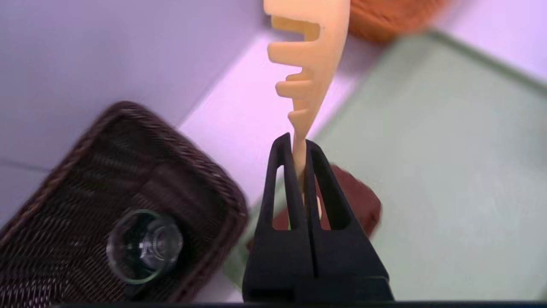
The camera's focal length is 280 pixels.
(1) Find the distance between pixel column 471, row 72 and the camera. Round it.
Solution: ~31 centimetres.
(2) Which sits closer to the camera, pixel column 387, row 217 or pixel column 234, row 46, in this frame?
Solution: Pixel column 387, row 217.
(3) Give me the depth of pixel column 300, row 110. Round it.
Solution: ~11 centimetres.
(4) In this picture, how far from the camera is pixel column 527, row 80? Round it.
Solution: ~30 centimetres.
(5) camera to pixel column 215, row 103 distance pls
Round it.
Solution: ~39 centimetres.
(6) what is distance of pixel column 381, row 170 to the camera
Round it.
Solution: ~31 centimetres.
